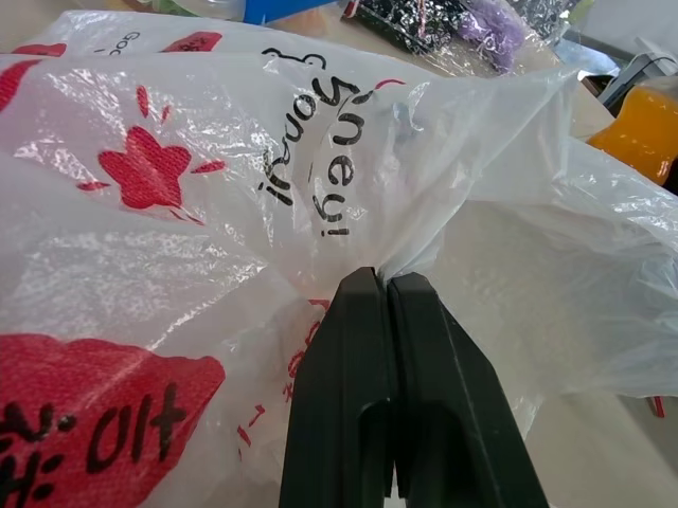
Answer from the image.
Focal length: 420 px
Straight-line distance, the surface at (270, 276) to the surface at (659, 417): 30.2 cm.
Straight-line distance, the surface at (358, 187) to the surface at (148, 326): 6.1 cm.
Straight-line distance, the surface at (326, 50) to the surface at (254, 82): 2.6 cm.
